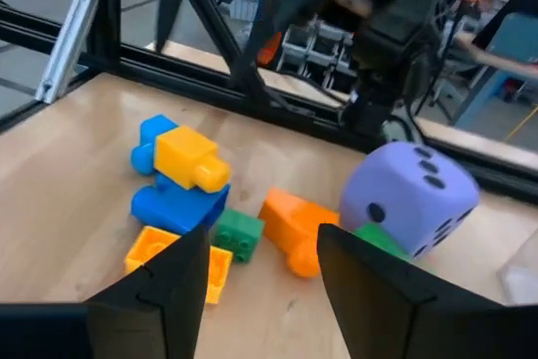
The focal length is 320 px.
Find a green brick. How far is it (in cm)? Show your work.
Location: (240, 227)
Endpoints: (215, 228), (257, 243)
Span in pixels = √((257 − 215)² + (243 − 228)²) = 45 px
Actual span ≈ 3.2 cm
Depth = focal length × actual span ÷ span in pixels = 320 × 3.2 ÷ 45 = 22.8 cm
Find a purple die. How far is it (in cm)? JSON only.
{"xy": [410, 190], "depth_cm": 24.5}
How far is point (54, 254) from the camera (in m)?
0.220
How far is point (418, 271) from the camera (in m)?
0.069
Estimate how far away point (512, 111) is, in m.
3.228
